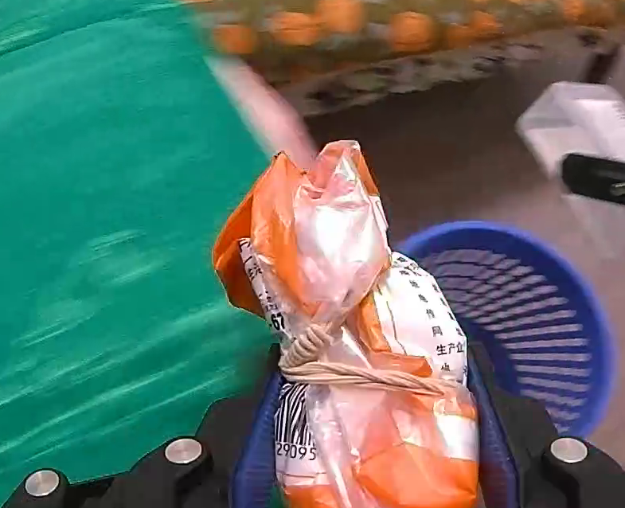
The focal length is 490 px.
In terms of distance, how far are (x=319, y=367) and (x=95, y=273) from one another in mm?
113

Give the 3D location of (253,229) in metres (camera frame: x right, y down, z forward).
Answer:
(-0.014, -0.006, 0.115)

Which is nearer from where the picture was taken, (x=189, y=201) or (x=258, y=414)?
(x=258, y=414)

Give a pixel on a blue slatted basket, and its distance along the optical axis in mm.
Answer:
(528, 314), 529 mm

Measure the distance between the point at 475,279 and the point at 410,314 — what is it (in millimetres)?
467

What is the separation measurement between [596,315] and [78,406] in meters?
0.46

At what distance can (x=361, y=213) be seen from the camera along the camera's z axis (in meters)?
0.11

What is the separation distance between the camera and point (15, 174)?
0.20m

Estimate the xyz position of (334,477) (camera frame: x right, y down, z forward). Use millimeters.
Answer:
(3, 46, 93)

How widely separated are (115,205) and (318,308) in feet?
0.41

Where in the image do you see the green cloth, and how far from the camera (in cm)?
[6,219], 18.7 cm

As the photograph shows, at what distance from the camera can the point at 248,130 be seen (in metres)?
0.21

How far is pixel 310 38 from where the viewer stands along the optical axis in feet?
1.48

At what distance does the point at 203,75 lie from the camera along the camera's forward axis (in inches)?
9.28

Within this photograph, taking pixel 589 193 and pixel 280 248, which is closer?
pixel 280 248

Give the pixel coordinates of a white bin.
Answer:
(595, 124)

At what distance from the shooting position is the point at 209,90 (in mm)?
230

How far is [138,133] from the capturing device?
0.21m

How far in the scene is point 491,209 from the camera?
810 millimetres

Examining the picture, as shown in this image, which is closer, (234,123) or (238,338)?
(238,338)
